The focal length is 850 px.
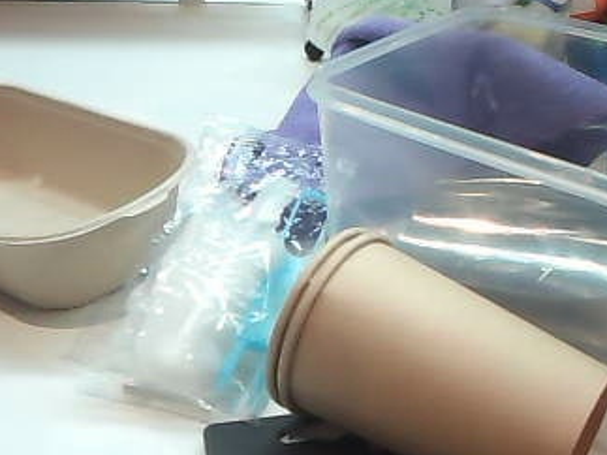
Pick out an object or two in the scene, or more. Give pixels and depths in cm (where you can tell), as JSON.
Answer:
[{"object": "beige pulp tray", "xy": [6, 187], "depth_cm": 47.2}, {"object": "paper cup", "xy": [436, 395], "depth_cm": 25.7}, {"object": "metal ice scoop", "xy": [570, 260], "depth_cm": 28.3}, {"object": "transparent plastic box", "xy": [589, 79]}]

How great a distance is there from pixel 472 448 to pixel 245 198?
183mm

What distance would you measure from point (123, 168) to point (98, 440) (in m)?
0.168

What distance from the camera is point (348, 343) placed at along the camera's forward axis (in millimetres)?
264

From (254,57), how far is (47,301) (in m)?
0.331

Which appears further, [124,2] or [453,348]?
[124,2]

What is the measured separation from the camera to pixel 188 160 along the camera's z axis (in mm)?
392

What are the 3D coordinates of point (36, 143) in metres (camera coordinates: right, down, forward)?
(-0.141, -0.044, 0.467)

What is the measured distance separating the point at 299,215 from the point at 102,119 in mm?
121

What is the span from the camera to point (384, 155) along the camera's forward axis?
0.319 metres

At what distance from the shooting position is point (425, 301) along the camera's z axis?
0.268 m

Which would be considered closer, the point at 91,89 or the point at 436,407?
the point at 436,407

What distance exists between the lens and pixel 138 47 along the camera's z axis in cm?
67.5

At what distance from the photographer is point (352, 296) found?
266mm

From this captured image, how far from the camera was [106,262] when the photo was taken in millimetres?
365

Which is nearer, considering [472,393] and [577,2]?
[472,393]

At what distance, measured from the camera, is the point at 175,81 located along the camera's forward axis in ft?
1.996

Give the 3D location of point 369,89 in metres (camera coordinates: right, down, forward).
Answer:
(0.030, -0.062, 0.383)
